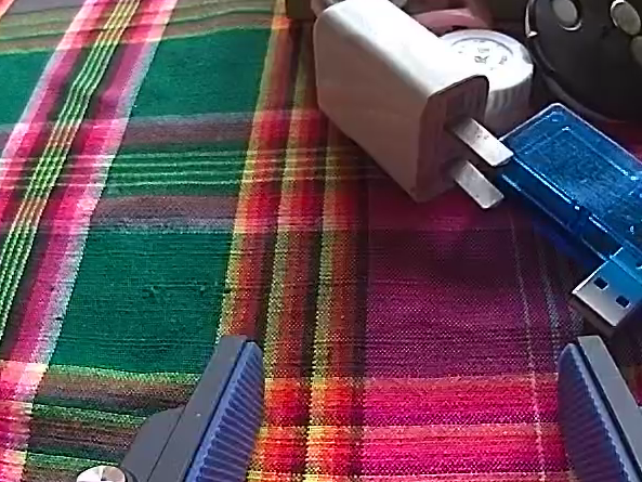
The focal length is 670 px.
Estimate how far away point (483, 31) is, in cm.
17.0
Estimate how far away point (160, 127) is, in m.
0.173
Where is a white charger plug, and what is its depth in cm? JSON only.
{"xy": [389, 83], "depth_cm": 13.9}
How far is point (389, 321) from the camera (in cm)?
13.3
